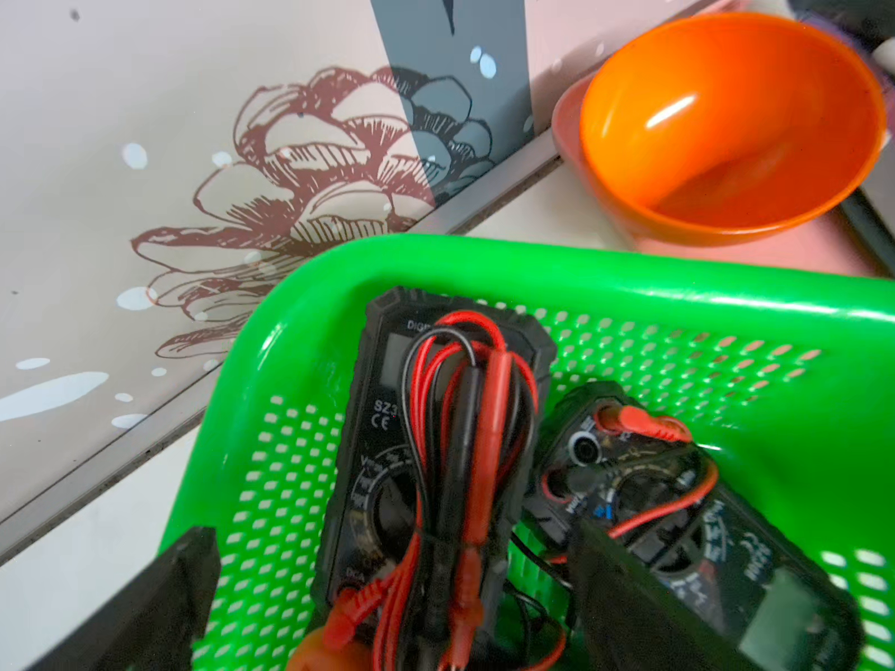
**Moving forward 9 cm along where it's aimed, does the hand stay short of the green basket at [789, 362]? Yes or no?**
No.

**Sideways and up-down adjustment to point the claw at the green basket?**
Right 12.8 cm and up 2.4 cm.

